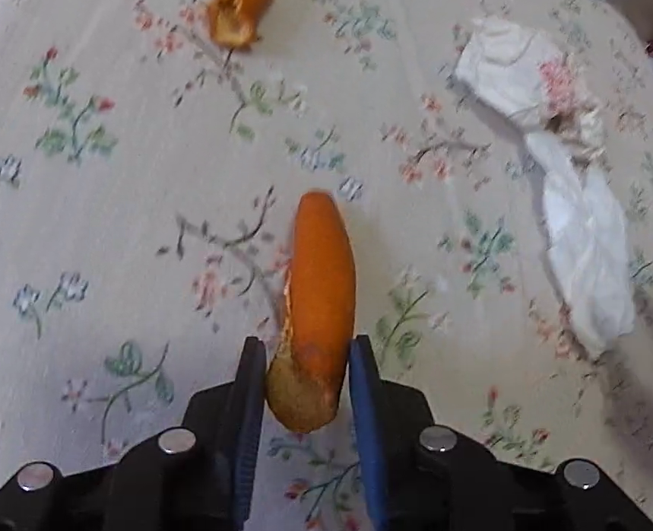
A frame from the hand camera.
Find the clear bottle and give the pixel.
can't see any clear bottle
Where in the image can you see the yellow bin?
not found
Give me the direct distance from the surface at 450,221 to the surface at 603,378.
about 0.114 m
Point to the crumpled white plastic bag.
529,78
